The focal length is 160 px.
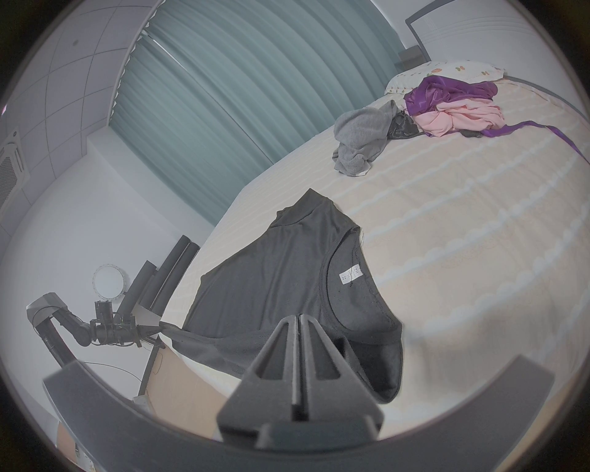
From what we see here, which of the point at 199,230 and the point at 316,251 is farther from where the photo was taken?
the point at 199,230

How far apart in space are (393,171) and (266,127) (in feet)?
4.956

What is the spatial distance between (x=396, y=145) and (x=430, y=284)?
0.380 meters

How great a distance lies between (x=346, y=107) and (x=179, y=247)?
103.53 inches

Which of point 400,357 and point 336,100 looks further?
point 336,100

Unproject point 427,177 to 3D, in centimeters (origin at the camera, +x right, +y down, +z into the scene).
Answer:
(23.7, -10.5, 22.4)

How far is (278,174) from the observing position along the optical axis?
98.1 cm

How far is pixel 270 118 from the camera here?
4.294 ft

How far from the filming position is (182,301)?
0.607m

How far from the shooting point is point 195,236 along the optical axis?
2.284m

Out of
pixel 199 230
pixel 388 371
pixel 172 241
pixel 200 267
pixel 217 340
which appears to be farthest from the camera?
pixel 199 230

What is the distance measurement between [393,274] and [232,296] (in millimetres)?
349

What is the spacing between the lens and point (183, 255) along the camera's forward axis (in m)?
1.981

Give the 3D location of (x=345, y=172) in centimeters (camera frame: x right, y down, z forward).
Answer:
(13.0, -16.3, 38.7)

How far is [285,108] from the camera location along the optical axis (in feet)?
4.027

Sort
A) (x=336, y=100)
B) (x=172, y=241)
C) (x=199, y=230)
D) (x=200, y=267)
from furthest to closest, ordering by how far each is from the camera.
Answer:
(x=199, y=230) > (x=172, y=241) > (x=336, y=100) > (x=200, y=267)

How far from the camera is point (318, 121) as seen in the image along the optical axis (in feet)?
4.182

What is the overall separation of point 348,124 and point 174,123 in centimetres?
208.8

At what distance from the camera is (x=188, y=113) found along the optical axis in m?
1.262

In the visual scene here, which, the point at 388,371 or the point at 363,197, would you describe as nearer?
the point at 388,371

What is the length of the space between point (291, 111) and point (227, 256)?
1.418m

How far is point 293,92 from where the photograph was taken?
44.13 inches

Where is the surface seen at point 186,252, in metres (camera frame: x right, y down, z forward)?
(-1.573, 0.234, 2.025)
